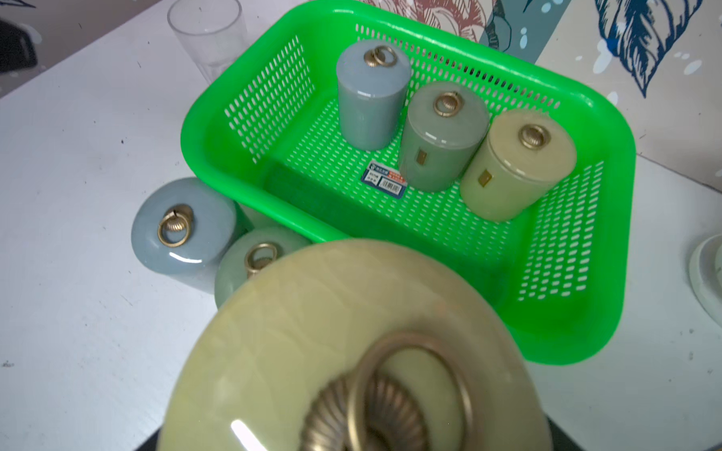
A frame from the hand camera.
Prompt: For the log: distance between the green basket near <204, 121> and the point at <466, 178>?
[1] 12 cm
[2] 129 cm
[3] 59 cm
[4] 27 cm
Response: 4

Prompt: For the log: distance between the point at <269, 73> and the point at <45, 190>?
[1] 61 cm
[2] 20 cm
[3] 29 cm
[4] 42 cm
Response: 3

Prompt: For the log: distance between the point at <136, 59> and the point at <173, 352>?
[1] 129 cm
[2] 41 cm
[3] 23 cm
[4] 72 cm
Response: 2

